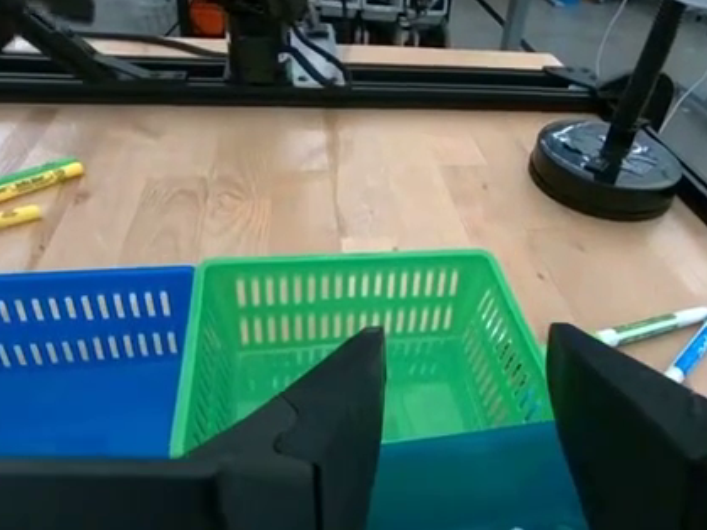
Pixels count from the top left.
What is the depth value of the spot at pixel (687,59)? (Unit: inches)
120.2 inches.
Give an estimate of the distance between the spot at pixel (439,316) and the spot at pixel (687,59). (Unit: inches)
142.0 inches.
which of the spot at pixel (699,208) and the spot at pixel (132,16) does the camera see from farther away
The spot at pixel (132,16).
